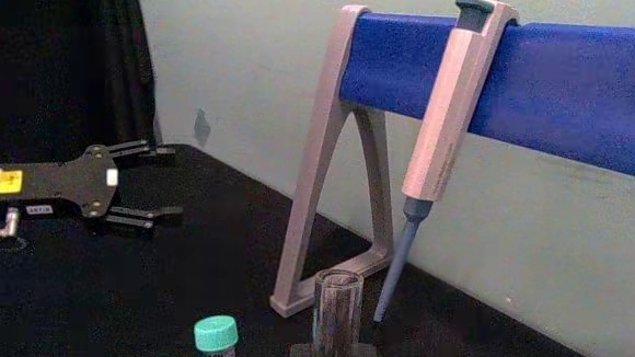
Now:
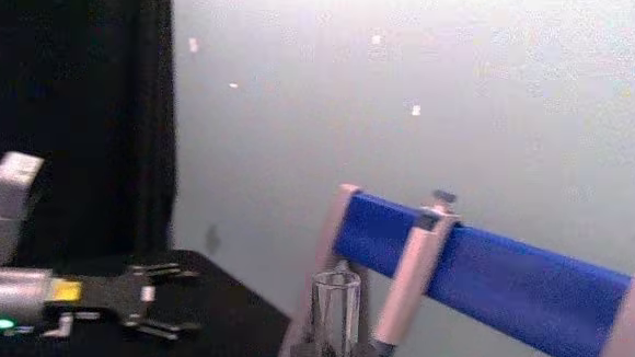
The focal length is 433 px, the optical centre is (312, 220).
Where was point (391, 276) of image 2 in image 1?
[420, 114]
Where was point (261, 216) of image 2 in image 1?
[250, 89]
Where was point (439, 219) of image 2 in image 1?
[489, 11]
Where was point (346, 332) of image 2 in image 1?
moved
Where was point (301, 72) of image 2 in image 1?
out of view
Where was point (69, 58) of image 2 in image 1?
out of view
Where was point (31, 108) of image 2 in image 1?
out of view
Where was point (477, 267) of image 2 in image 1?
[545, 79]
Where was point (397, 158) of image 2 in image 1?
out of view
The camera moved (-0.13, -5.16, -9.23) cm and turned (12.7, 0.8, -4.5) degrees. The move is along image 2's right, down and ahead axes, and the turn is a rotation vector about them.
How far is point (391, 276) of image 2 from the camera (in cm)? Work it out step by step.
Same point in image 1: (420, 114)
Lens distortion: small
Corrected for the turn = (420, 114) rotated by (-12.7, -0.8, 4.5) degrees = (415, 220)
Shift in y = 220 − 276 = -56 px
Pixels from centre = 220 − 220 = 0 px
Depth = (focal length × move down − pixels from centre × move ahead) / shift = (433 × (-5.16) − 0 × (-9.23)) / (-56) = (-2234.28 − 0) / (-56) = -2234.28 / (-56) = 39.9 cm
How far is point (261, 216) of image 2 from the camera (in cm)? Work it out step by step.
Same point in image 1: (250, 89)
Lens distortion: small
Corrected for the turn = (250, 89) rotated by (-12.7, -0.8, 4.5) degrees = (253, 184)
Shift in y = 184 − 216 = -32 px
Pixels from centre = 184 − 220 = -36 px
Depth = (focal length × move down − pixels from centre × move ahead) / shift = (433 × (-5.16) − (-36) × (-9.23)) / (-32) = (-2234.28 − 332.28) / (-32) = -2566.56 / (-32) = 80.2 cm
